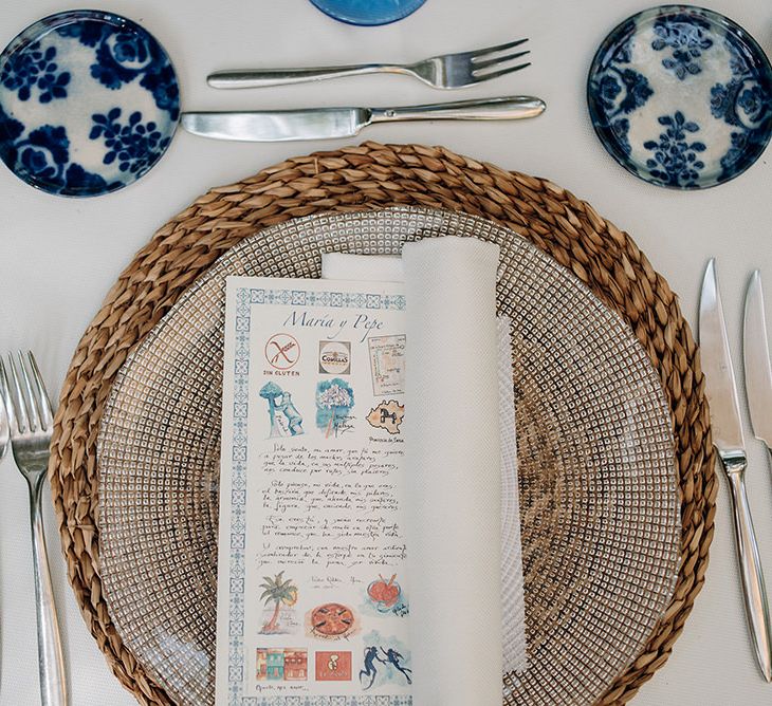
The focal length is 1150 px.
[request] How far is the dinner knife at <350, 118> from the knife handle at <751, 569>? A rough figure will do. Reply in plain English.
[reply] I'd say 342 mm.
[request] Give me the depth of the woven seagrass placemat. A rough figure will do. Reply in plain English.
[reply] 643 mm, roughly.
[request] Is the dinner knife at <350, 118> at less than 450 mm from the camera? Yes or no?
[reply] No.
[request] From the camera, how far is the knife handle at <751, 569>? A rough figure will do. Reply in plain English.
[reply] I'd say 645 mm.
[request] What's the camera depth reading for the dinner fork at <422, 70>? A rough figure will do. Reply in plain English.
[reply] Somewhere near 667 mm.
[request] the depth at the fork handle at <295, 74>? A rough figure will do. Reply in plain English.
[reply] That's 663 mm.
[request] what is distance between the dinner fork at <422, 70> and the fork handle at <295, 74>
A rough figure will do. Reply in plain English.
[reply] Roughly 74 mm.
[request] Compute the depth of the point at <437, 32> in camera coordinates. A rough figure will do. Reply in plain English.
[reply] Its depth is about 676 mm.
